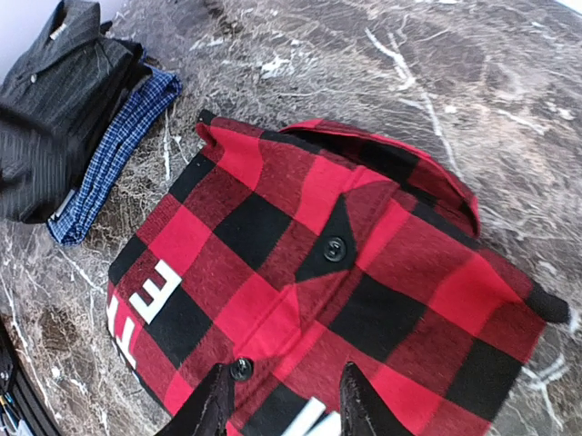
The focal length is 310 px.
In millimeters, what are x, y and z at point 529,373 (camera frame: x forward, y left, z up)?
(143, -163, -103)

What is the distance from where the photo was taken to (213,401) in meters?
0.07

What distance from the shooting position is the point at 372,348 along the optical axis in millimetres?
146

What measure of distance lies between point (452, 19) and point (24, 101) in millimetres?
444

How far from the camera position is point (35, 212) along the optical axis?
0.24 m

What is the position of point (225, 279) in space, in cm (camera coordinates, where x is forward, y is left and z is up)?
(17.5, 3.3, -3.5)

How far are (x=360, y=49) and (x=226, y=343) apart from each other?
9.98 inches

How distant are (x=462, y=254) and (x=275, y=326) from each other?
102 millimetres

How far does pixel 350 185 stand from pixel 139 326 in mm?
154

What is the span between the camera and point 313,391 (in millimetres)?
143

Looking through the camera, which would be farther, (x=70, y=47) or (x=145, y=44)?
(x=145, y=44)

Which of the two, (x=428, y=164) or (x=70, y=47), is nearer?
(x=428, y=164)

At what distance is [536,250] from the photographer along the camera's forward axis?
0.16 meters

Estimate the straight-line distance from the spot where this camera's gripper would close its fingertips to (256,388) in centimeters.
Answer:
6.6

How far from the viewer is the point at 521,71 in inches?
7.55

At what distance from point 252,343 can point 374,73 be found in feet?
0.73

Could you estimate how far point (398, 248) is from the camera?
0.15 m

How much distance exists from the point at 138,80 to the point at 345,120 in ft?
0.69

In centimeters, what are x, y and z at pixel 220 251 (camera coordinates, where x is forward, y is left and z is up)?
(18.4, 3.8, -2.0)

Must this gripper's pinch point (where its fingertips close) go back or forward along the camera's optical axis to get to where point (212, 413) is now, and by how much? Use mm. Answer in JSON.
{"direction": "back", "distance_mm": 23}

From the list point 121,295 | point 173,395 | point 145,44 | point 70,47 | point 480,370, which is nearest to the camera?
point 480,370

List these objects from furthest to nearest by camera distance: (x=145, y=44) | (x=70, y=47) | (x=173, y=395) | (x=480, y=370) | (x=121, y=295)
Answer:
(x=145, y=44), (x=70, y=47), (x=121, y=295), (x=173, y=395), (x=480, y=370)

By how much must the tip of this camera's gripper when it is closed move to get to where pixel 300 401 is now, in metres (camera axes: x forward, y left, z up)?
(0.048, -0.009, -0.042)

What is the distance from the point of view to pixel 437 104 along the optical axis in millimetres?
209

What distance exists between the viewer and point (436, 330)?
141 mm

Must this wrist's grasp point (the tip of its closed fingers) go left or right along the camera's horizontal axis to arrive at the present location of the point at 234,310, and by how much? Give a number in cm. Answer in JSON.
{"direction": "left", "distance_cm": 2.7}

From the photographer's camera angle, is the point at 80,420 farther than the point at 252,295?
Yes
